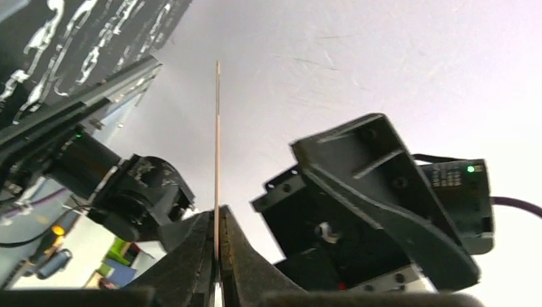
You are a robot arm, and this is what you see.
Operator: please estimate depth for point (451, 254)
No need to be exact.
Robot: approx. 21 centimeters
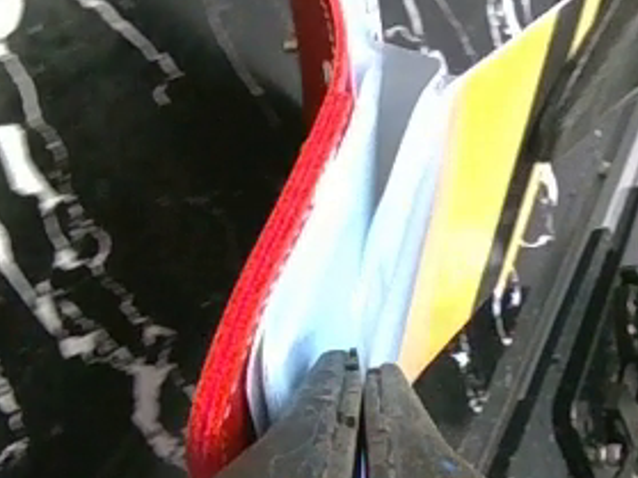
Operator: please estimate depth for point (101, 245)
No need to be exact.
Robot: approx. 20 centimeters
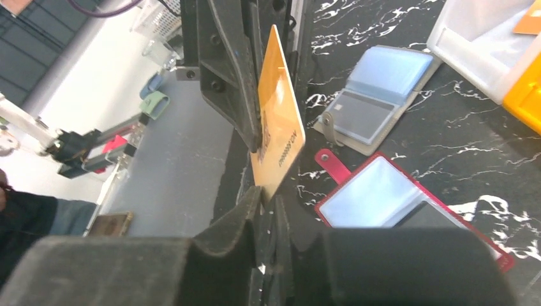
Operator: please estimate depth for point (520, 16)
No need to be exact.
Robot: approx. 31 centimeters
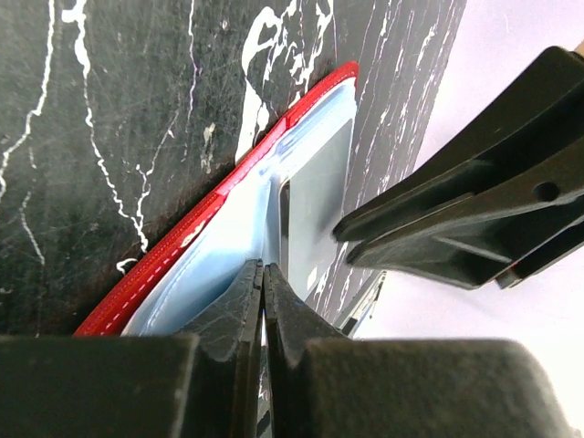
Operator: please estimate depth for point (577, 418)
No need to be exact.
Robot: approx. 60 centimeters
